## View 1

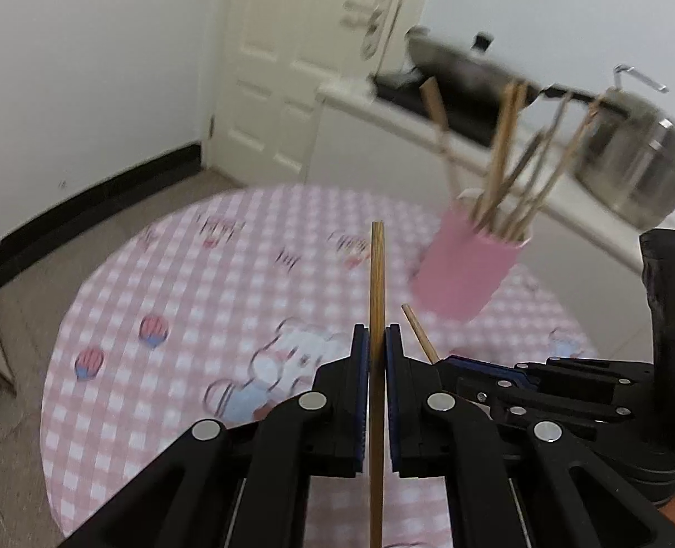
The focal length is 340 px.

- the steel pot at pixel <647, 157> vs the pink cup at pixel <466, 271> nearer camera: the pink cup
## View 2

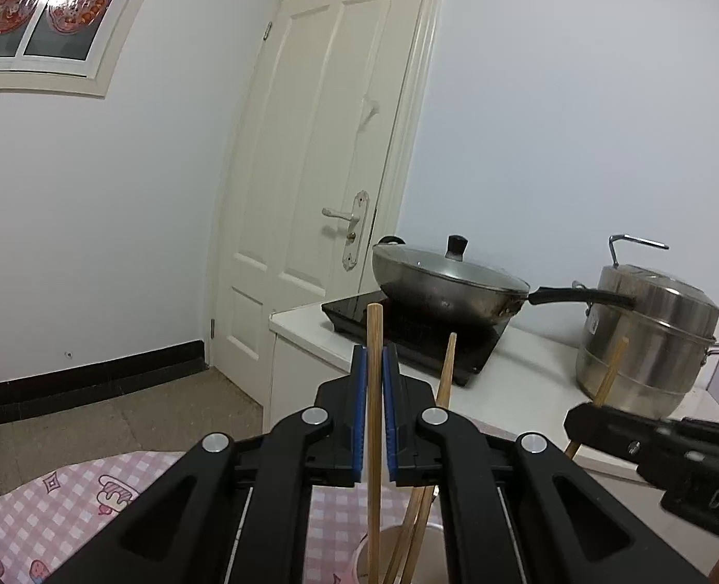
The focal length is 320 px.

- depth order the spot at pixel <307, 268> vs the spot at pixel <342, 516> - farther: the spot at pixel <307, 268>
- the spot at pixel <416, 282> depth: 20.2 inches
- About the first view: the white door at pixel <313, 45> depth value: 41.1 inches
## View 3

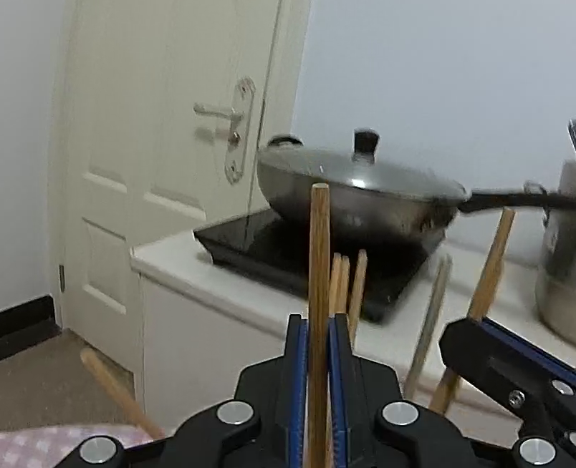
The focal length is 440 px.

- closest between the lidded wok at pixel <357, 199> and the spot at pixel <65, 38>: the lidded wok at pixel <357, 199>
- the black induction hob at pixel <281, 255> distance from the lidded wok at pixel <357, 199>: 4.6 inches
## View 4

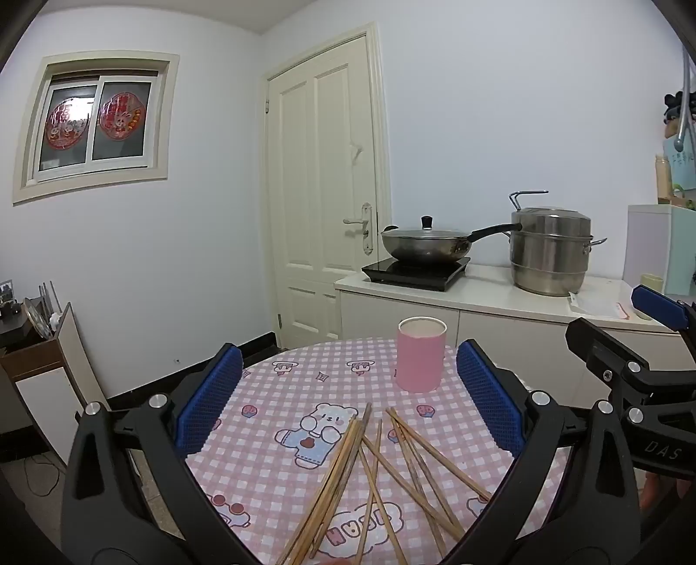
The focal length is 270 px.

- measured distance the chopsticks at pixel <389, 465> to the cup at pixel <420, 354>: 7.0 inches
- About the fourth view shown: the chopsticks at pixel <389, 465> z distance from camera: 10.2 inches
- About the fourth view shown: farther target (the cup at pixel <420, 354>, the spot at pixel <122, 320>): the spot at pixel <122, 320>
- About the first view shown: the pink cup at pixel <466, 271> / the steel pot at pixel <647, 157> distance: 20.1 inches
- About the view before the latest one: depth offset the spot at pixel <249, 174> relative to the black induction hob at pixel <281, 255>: 19.3 inches
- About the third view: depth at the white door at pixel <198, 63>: 41.9 inches
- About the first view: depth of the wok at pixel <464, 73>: 21.0 inches
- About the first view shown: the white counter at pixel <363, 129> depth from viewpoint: 23.1 inches
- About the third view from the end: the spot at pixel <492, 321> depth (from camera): 20.0 inches
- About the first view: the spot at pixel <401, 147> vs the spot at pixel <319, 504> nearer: the spot at pixel <319, 504>
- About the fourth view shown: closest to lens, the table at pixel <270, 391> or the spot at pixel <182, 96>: the table at pixel <270, 391>
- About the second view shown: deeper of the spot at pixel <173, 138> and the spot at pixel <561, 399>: the spot at pixel <173, 138>
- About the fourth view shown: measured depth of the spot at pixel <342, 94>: 49.0 inches
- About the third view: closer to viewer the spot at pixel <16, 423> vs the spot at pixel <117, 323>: the spot at pixel <16, 423>
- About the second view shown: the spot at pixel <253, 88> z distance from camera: 48.4 inches
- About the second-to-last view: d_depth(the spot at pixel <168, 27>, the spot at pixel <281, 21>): 6.8 inches
